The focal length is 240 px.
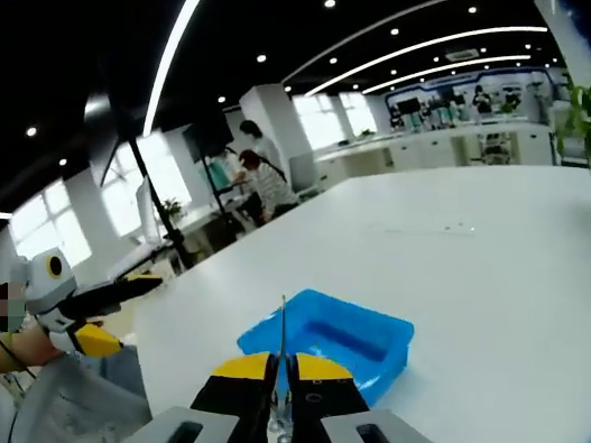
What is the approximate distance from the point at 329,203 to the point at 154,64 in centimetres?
281.5

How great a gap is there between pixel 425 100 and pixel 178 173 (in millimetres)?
5620

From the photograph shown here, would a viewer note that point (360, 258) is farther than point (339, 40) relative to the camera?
No

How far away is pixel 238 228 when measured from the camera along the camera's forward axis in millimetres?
2452

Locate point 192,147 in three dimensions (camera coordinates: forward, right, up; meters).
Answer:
(1.928, -0.922, 0.688)

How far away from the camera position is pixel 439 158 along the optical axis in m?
2.16

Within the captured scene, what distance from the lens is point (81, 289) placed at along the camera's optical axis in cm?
19.5

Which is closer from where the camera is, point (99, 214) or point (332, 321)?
point (332, 321)

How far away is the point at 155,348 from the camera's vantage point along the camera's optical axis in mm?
350

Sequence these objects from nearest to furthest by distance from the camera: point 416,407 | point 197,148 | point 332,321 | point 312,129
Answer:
point 416,407, point 332,321, point 197,148, point 312,129

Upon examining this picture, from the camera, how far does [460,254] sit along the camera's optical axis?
328 millimetres

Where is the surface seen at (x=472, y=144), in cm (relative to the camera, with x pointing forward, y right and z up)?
(292.5, 291.5, 132.4)

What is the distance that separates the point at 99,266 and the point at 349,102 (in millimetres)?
6897

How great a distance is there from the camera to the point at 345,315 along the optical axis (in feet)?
0.84

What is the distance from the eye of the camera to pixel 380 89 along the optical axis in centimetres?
553.3

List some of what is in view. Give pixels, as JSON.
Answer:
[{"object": "tweezers", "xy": [283, 323]}]

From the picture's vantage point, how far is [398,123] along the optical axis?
5.16m

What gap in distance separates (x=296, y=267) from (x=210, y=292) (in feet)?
0.72
